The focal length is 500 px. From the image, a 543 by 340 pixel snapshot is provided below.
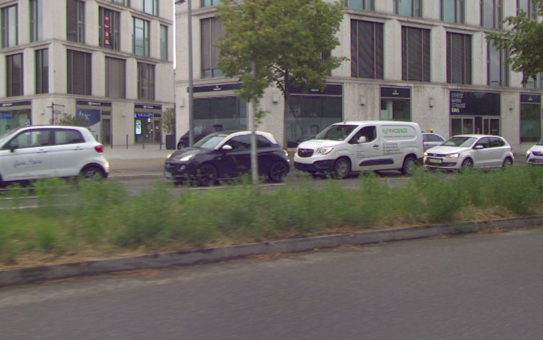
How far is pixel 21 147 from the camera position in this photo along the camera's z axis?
10.9m

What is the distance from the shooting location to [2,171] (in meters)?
10.7

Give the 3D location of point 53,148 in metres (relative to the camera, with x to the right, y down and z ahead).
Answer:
(-5.12, -0.47, 11.27)

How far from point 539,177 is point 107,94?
3670 cm

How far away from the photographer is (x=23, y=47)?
122 ft

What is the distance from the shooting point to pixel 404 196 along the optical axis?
876 cm

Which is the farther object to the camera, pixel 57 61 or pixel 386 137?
pixel 57 61

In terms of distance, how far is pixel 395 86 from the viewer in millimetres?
32008

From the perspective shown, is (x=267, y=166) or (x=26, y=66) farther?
(x=26, y=66)

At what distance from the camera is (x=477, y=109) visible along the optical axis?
1444 inches

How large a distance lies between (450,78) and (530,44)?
24494mm

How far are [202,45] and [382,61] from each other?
11220mm

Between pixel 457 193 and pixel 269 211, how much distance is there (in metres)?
4.59

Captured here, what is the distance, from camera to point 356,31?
3026 cm

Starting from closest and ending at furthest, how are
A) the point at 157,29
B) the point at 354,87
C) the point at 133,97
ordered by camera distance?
the point at 354,87, the point at 133,97, the point at 157,29

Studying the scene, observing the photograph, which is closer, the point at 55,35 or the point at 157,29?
the point at 55,35

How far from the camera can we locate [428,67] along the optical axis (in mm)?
33848

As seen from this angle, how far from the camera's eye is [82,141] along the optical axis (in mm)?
11699

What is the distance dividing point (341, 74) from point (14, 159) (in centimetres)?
2163

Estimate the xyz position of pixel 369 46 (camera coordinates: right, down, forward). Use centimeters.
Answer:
(587, -723, 3082)

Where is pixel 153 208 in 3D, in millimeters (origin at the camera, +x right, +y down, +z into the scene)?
(-1415, 442, 5919)

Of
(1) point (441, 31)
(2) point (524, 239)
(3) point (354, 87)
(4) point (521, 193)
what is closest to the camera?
(2) point (524, 239)

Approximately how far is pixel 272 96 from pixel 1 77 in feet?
84.9
